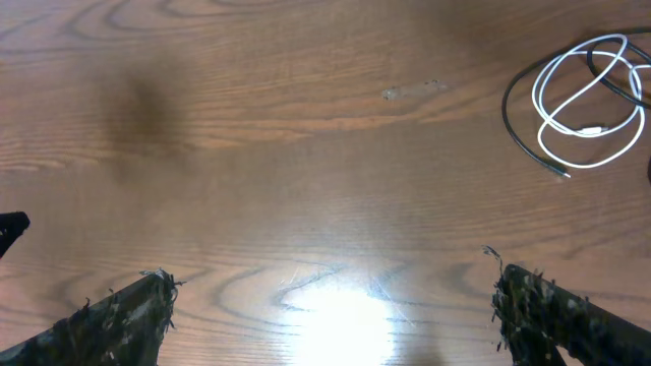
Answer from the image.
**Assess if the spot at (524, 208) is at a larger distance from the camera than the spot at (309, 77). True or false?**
false

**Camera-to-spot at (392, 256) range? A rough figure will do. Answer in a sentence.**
Along the camera's viewing axis, the spot at (392, 256) is 427mm out.

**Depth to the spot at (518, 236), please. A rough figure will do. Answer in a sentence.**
Looking through the camera, the spot at (518, 236) is about 393mm away.

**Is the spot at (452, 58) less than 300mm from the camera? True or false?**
false

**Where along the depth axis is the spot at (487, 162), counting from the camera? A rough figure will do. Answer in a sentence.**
The spot at (487, 162) has a depth from the camera of 407mm.

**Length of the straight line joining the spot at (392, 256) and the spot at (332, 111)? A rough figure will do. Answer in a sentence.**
The distance of the spot at (392, 256) from the spot at (332, 111) is about 212mm.

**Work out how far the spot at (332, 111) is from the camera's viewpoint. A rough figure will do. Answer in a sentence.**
The spot at (332, 111) has a depth from the camera of 460mm.

